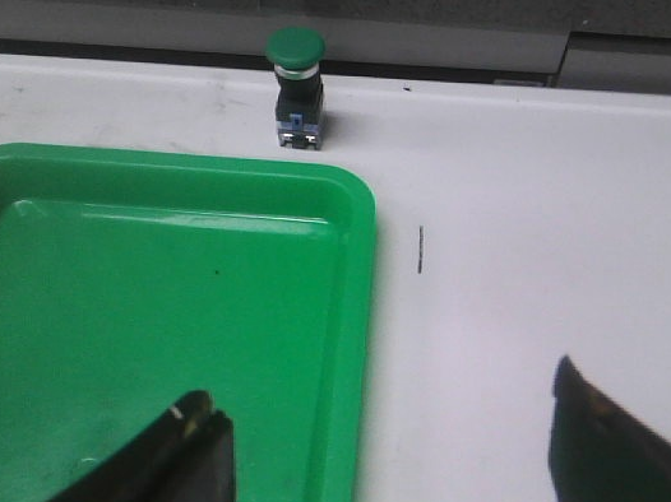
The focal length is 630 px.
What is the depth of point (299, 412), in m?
0.329
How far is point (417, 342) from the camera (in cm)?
35.9
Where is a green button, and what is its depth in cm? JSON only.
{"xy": [295, 49], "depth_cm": 39.5}
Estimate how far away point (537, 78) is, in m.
0.500
